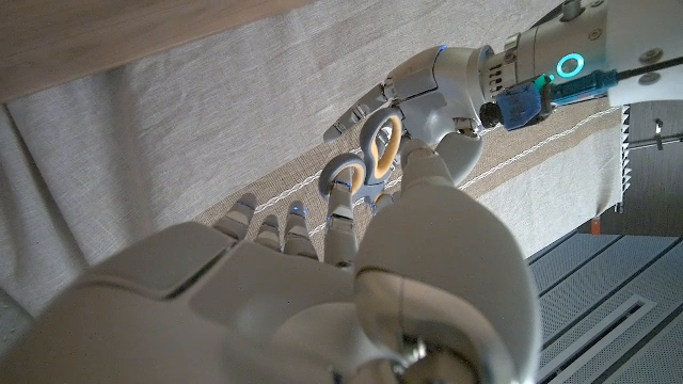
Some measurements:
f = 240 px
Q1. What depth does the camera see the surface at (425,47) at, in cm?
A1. 56.4 cm.

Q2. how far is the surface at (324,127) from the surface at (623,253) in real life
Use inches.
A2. 80.2 in.

